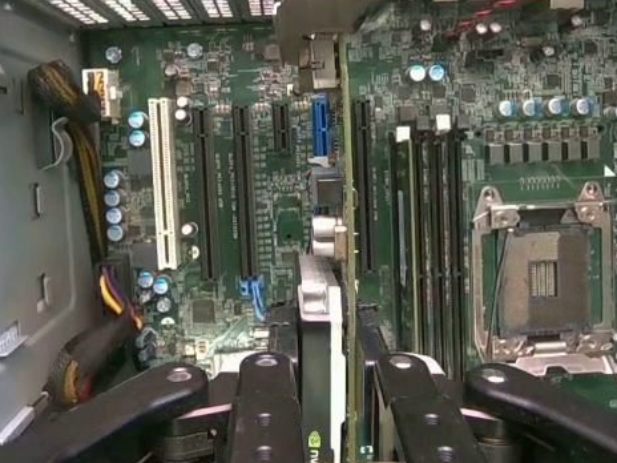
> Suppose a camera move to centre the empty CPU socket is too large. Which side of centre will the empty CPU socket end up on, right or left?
left
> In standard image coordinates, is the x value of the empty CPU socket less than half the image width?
no
